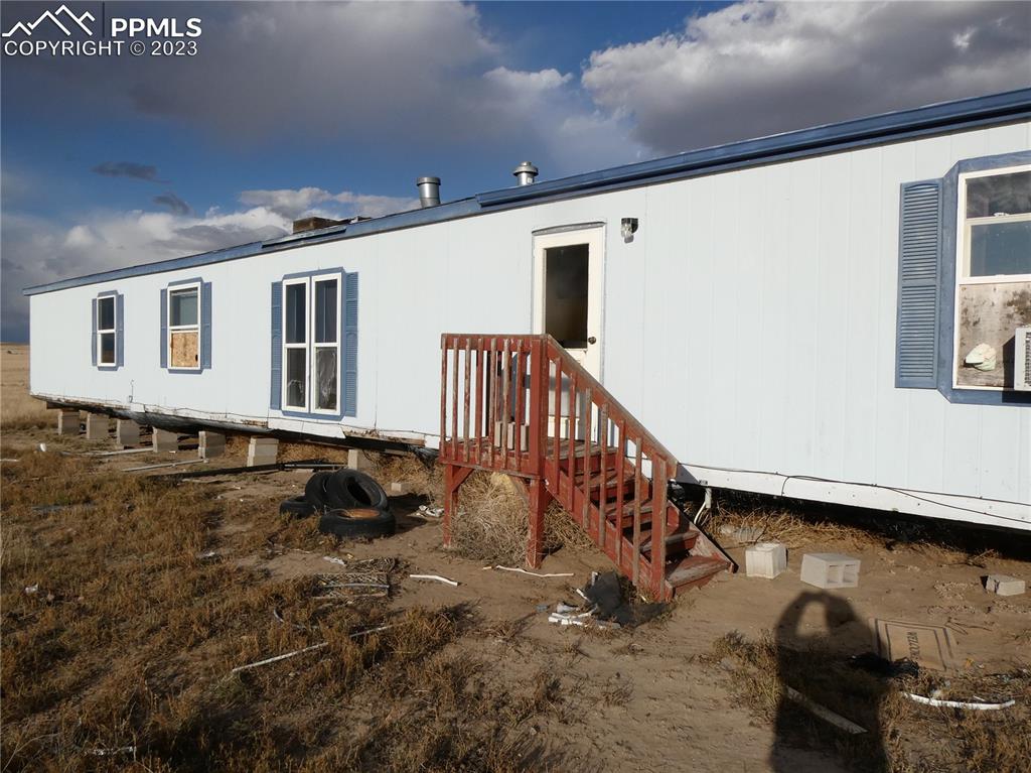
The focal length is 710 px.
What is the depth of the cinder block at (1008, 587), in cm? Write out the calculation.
Edges: (985, 582), (1026, 590)
Actual span ~ 30.2 cm
Span in the image = sqrt((1026 - 985)**2 + (590 - 582)**2) = 42 px
Depth = focal length * actual span / span in the image = 710 * 30.2 / 42 = 510.5 cm
